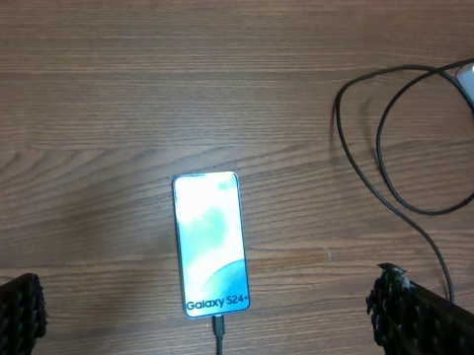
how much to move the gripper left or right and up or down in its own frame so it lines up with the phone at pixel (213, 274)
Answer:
18 millimetres to the right / 183 millimetres down
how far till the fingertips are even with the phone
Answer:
205 millimetres
